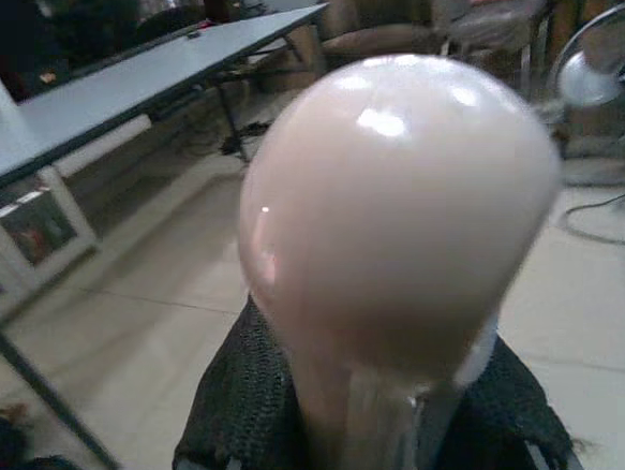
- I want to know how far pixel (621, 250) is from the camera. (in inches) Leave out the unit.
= 45
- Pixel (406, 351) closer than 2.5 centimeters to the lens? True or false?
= false
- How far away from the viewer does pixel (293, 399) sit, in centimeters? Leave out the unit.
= 6
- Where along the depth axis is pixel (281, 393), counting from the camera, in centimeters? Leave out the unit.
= 6
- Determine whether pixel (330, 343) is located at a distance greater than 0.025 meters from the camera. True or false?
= true
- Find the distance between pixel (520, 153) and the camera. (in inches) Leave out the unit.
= 2
